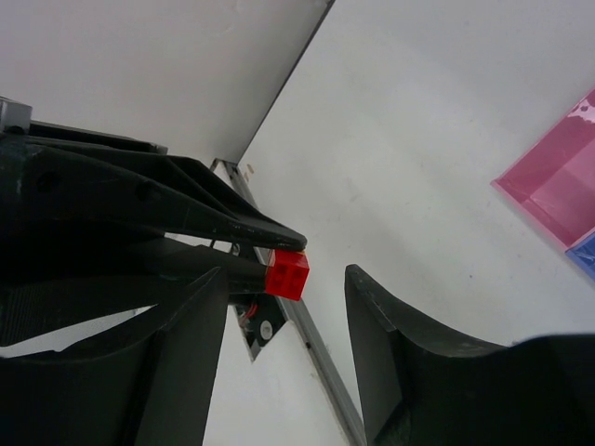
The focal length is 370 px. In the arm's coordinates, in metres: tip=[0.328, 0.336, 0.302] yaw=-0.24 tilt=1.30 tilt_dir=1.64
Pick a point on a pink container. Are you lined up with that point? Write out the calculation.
Pink container: at (550, 183)
Going straight down, the gripper lands at: (519, 304)
Offset right in the picture ≈ 0.045 m
Offset up in the picture ≈ 0.101 m
Picture right, in the arm's axes = (cos(yaw), sin(yaw)) = (cos(-0.24), sin(-0.24)) = (0.971, -0.238)
Picture up, in the arm's axes = (-sin(yaw), cos(yaw)) = (0.238, 0.971)
Move = offset right · picture right + offset up · picture up = 0.045 · (0.971, -0.238) + 0.101 · (0.238, 0.971) = (0.068, 0.087) m
Target = tip + move = (0.328, 0.336) + (0.068, 0.087) = (0.396, 0.423) m
Length of the move = √(0.068² + 0.087²) = 0.110 m
Lined up (within 0.02 m)? 0.110 ≥ 0.02, so no
